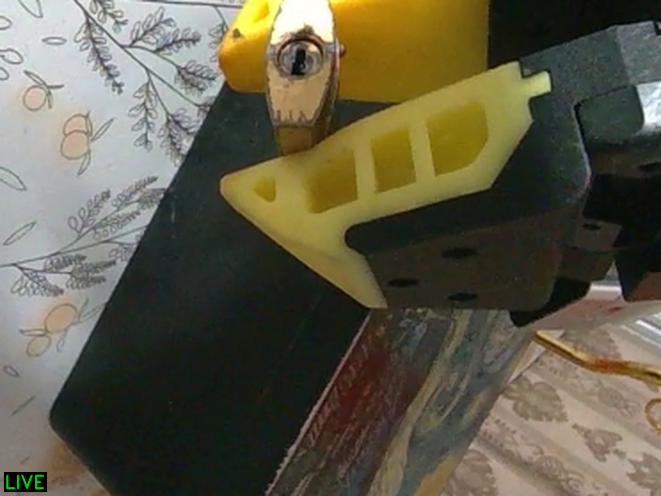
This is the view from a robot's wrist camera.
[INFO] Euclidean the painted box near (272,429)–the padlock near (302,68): 10.2 centimeters
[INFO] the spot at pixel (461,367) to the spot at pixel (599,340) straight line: 64.6 centimeters
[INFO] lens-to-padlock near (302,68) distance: 12.7 centimeters
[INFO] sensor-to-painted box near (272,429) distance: 18.7 centimeters
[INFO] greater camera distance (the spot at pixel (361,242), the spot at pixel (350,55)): the spot at pixel (350,55)
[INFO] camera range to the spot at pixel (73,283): 21.4 centimeters
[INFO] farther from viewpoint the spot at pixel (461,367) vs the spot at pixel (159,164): the spot at pixel (461,367)
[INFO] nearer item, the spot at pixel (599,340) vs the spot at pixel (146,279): the spot at pixel (146,279)
